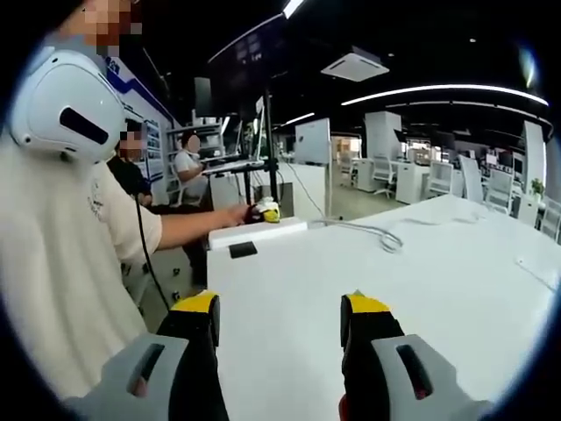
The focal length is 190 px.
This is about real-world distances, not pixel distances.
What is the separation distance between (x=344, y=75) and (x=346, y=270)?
3.825 meters

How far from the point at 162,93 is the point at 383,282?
4.782 m

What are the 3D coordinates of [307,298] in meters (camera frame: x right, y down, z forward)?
(0.035, 0.111, 0.220)

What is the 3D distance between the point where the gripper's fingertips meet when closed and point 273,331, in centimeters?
8.8

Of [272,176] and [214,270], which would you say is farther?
[272,176]

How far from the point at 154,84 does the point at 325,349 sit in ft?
14.188

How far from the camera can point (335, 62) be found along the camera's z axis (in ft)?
7.170

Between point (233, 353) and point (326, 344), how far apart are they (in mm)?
95

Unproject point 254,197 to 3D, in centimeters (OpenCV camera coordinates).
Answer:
(-24.7, -15.2, 177.8)

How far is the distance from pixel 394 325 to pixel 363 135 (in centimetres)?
584.6

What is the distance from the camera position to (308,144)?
2.521 meters

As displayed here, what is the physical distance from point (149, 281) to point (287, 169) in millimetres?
1813

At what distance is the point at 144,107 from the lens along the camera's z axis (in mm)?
2220

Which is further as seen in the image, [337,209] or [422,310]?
[337,209]

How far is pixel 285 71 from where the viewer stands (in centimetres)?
60.1

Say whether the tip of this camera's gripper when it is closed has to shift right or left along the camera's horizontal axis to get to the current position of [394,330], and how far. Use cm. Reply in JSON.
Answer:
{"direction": "right", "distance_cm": 4.1}

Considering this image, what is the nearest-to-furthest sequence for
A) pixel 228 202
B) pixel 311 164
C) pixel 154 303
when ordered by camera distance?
pixel 154 303, pixel 228 202, pixel 311 164

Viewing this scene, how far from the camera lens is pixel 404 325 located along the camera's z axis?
0.480 feet

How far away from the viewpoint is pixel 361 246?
332 millimetres

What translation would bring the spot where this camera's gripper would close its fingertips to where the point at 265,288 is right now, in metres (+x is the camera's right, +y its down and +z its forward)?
(-0.032, 0.051, 0.115)

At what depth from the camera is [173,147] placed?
4412mm

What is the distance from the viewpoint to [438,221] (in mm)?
400

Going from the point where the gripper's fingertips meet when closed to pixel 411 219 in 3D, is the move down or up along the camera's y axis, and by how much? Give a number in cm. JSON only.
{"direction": "up", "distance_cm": 3.7}

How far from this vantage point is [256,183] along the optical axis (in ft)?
5.725

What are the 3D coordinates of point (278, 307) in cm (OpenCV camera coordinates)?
(-0.2, 11.7, 20.8)

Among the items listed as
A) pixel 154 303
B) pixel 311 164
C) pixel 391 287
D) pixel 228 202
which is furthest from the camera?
pixel 311 164

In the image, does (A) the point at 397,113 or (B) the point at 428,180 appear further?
(A) the point at 397,113
